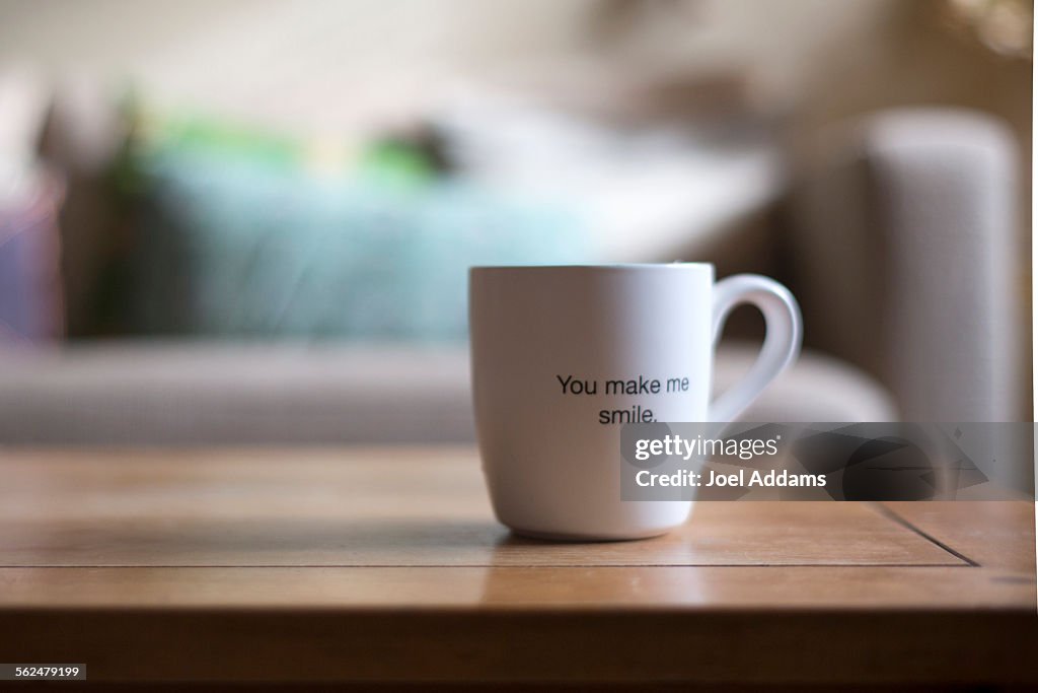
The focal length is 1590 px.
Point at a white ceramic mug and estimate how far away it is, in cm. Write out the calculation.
Position in the image: (603, 382)
Edge pixels: (485, 466), (759, 275)
Size in pixels = √((759 - 485)² + (466 - 275)²) = 334 px
Physical size ≈ 12.0 cm
Distance = focal length × physical size / size in pixels = 1590 × 12.0 / 334 = 57.1 cm
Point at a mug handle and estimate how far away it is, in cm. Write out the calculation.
Position in the image: (773, 338)
Edge pixels: (732, 420), (766, 277)
Size in pixels = √((766 - 732)² + (420 - 277)²) = 147 px
Physical size ≈ 5.6 cm
Distance = focal length × physical size / size in pixels = 1590 × 5.6 / 147 = 60.6 cm
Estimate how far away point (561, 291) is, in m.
0.563
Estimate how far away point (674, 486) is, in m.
0.581
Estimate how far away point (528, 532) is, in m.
0.586
